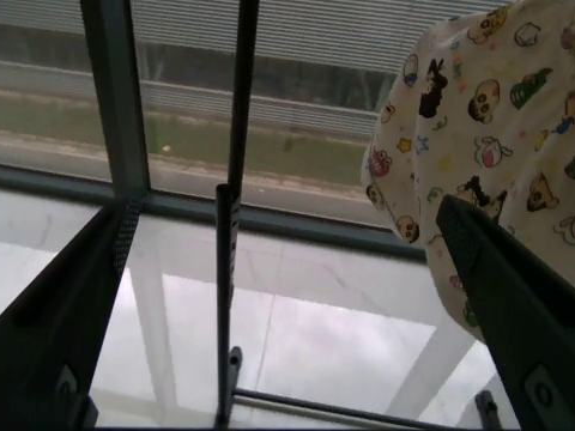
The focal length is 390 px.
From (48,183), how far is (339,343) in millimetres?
1286

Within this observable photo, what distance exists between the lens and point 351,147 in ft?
4.724

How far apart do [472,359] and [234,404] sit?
0.739m

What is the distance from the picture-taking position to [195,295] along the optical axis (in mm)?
1285

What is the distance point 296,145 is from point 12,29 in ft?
3.527

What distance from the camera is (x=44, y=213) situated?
1422 mm

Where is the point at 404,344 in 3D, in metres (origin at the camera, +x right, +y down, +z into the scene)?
(0.362, 0.403, 1.255)

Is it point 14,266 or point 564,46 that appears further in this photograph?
point 14,266

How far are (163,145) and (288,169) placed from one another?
0.509 metres

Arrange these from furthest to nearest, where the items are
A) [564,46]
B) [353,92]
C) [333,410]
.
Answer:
[353,92], [333,410], [564,46]

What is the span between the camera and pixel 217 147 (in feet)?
4.967

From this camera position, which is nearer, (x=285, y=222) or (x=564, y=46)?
(x=564, y=46)

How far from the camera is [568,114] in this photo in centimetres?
43.4

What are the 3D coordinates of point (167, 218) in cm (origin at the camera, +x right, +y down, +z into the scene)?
(-48.9, 1.3, 155.1)

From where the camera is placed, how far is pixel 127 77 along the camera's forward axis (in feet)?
4.073

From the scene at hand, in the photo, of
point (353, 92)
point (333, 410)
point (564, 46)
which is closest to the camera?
point (564, 46)

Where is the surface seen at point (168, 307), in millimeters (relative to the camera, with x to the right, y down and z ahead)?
(-385, 296, 1229)

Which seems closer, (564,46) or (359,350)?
(564,46)

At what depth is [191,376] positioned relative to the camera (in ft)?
3.506

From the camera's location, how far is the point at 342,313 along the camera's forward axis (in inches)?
51.96

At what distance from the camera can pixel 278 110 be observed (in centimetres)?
138.5

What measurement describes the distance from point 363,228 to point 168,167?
839 mm

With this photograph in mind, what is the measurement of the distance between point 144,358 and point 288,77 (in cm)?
98.8
